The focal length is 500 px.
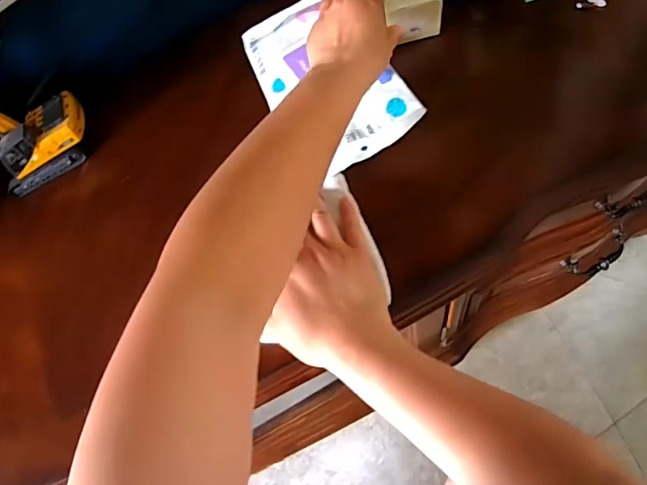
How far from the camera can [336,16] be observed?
1.391 feet

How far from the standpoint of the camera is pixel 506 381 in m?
0.875

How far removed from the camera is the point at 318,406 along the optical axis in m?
0.732

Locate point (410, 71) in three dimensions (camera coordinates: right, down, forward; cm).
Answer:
(9.4, -18.8, 51.7)

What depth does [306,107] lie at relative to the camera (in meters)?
0.357

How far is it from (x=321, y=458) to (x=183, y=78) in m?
0.690

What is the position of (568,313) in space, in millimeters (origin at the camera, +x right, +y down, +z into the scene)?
(481, 135, 887)

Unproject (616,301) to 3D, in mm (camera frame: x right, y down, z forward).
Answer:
(589, 111, 871)

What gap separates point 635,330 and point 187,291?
91.1 centimetres

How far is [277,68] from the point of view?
0.539 m

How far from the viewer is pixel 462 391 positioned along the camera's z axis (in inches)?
13.57

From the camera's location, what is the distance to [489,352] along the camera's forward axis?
0.902 meters

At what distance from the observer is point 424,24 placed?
537mm

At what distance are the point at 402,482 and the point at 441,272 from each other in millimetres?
529

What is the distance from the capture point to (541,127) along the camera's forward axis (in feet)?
1.748

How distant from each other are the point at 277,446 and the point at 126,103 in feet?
1.876
